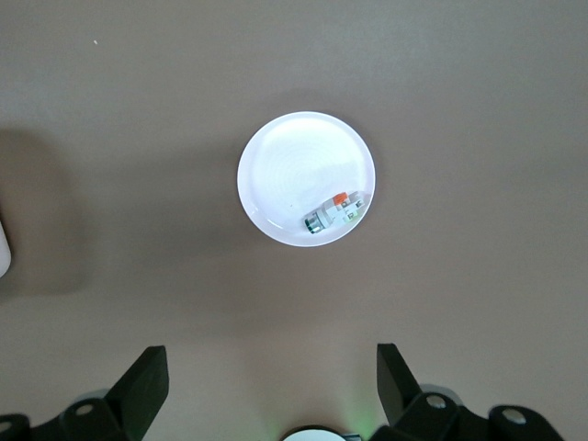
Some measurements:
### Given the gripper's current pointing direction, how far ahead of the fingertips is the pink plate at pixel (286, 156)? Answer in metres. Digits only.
0.310

